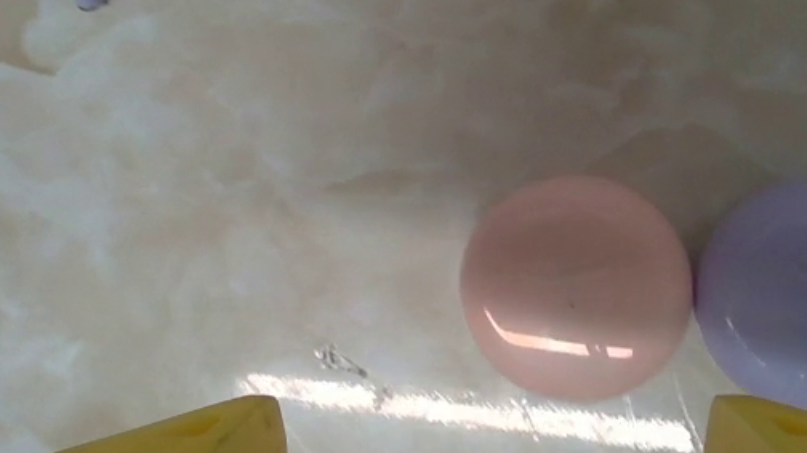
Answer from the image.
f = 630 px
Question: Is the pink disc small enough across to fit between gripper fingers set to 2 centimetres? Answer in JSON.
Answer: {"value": false}

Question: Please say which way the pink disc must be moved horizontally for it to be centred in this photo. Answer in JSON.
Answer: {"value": "left"}

